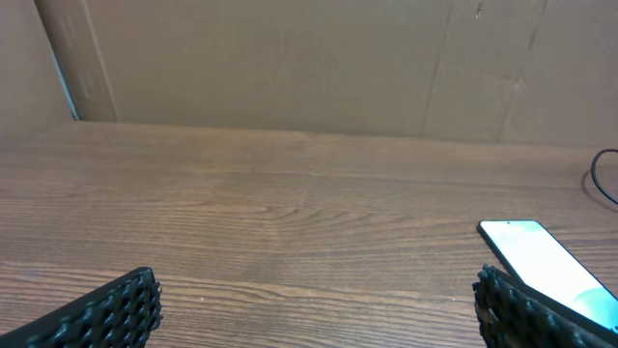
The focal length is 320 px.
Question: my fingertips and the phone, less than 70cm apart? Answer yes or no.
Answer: Yes.

